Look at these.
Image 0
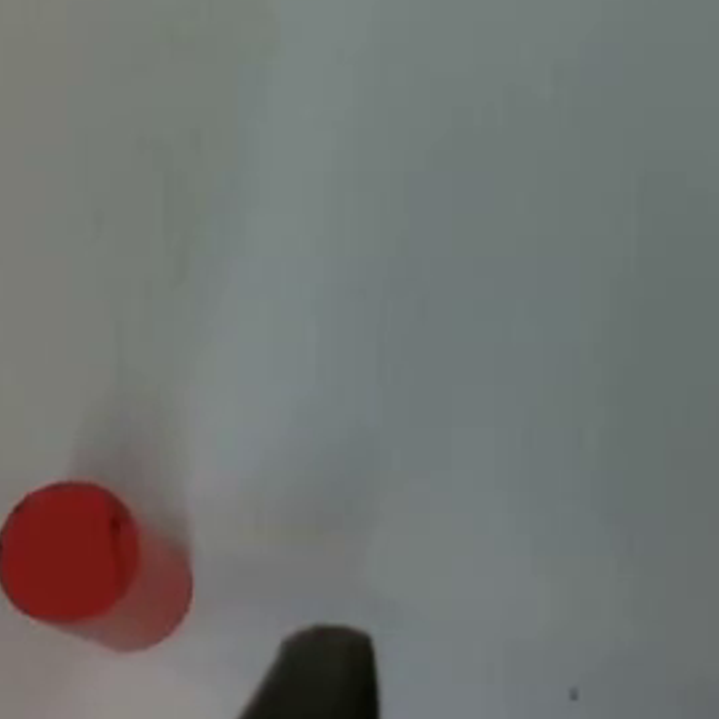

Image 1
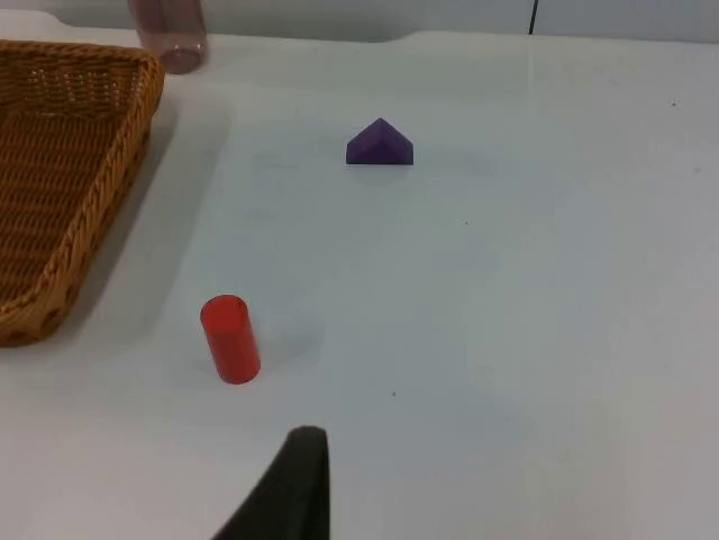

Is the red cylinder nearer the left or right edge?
left
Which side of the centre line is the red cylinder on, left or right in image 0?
left
